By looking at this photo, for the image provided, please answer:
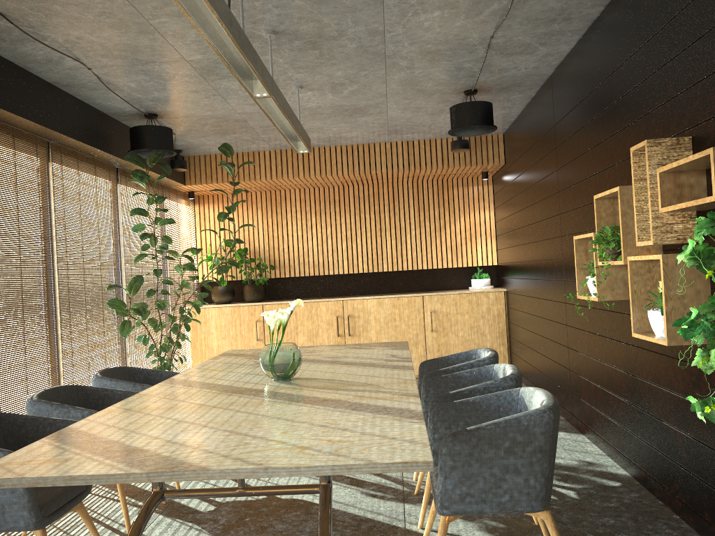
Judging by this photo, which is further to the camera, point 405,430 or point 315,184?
point 315,184

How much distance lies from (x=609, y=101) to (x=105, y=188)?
5.37 m

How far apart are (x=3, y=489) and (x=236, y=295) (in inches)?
287

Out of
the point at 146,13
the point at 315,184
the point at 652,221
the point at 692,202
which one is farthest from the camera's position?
the point at 315,184

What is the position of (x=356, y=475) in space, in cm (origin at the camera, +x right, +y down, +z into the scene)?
(-1, 167, 499)

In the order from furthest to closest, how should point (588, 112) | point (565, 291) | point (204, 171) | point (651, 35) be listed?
point (204, 171) > point (565, 291) > point (588, 112) > point (651, 35)

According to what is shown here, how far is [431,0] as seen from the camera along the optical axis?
4.31 meters

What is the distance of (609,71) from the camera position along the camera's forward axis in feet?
15.0

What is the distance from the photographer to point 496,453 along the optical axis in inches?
117

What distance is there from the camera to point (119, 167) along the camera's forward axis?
7.41 meters

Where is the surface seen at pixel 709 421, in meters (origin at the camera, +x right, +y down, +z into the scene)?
(1.93, 0.84, 3.40)

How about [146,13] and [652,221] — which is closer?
[652,221]

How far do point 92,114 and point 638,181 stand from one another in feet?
17.1

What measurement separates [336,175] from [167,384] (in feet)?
17.0

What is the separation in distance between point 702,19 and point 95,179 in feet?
19.4

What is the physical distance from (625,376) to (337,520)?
235 centimetres

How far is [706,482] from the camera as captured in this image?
3.46m

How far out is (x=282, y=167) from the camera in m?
9.10

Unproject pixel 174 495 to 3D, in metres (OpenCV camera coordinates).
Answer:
(-0.90, 1.11, 3.03)

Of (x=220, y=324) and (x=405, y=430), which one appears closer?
(x=405, y=430)

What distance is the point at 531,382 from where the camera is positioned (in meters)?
7.94

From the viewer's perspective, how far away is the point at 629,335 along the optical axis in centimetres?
448

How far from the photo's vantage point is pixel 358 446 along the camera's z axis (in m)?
2.50
